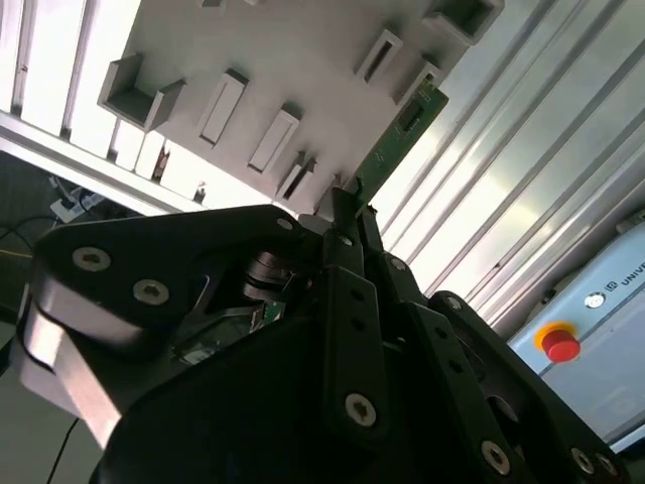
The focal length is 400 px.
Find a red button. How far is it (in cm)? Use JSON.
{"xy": [560, 347], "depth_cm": 35.5}
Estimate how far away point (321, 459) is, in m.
0.061
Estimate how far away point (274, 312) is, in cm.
11.3
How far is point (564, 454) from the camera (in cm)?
7.9
